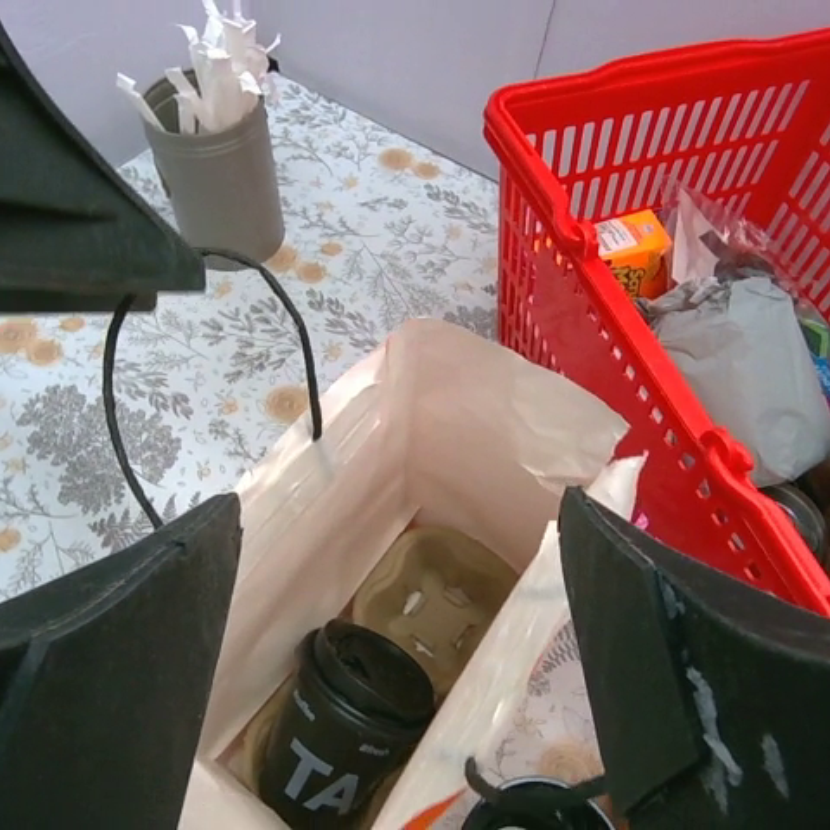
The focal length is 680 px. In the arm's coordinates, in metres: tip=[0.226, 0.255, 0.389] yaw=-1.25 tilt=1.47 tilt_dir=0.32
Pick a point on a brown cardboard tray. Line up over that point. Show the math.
Brown cardboard tray: at (450, 588)
Where the gripper would land: (401, 729)
Error right in the image ≈ 0.036 m
Error up in the image ≈ 0.114 m
Image right, in the arm's axes = (cos(yaw), sin(yaw)) = (cos(-1.25), sin(-1.25)) = (0.315, -0.949)
Image up, in the arm's axes = (-sin(yaw), cos(yaw)) = (0.949, 0.315)
Move = error right × image right + error up × image up = 0.036 × (0.315, -0.949) + 0.114 × (0.949, 0.315) = (0.120, 0.002) m
Target = tip + move = (0.226, 0.255) + (0.120, 0.002) = (0.346, 0.257) m
Length of the move = √(0.120² + 0.002²) = 0.120 m
Lined up already (within 0.02 m)? 0.120 ≥ 0.02, so no
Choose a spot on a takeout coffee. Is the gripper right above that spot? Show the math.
Takeout coffee: at (355, 708)
Where the gripper would land: (401, 729)
Error right in the image ≈ -0.025 m
Error up in the image ≈ 0.008 m
Image right, in the arm's axes = (cos(yaw), sin(yaw)) = (cos(-1.25), sin(-1.25)) = (0.315, -0.949)
Image up, in the arm's axes = (-sin(yaw), cos(yaw)) = (0.949, 0.315)
Move = error right × image right + error up × image up = -0.025 × (0.315, -0.949) + 0.008 × (0.949, 0.315) = (0.000, 0.026) m
Target = tip + move = (0.226, 0.255) + (0.000, 0.026) = (0.226, 0.281) m
Length of the move = √(0.000² + 0.026²) = 0.026 m
Lined up (within 0.02 m)? 0.026 ≥ 0.02, so no
